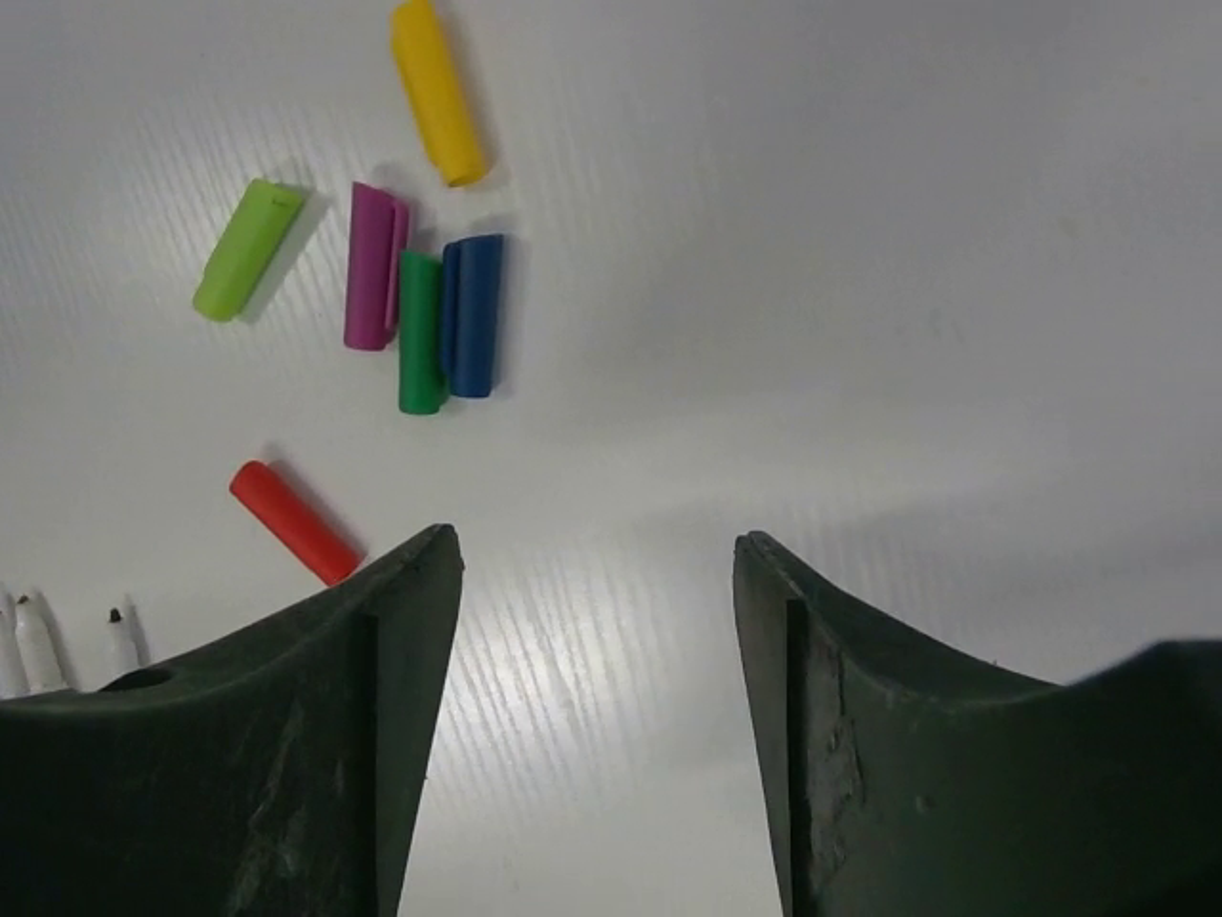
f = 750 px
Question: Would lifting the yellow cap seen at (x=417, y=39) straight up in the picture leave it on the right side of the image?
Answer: no

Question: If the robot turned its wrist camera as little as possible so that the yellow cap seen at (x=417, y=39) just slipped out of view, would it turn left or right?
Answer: right

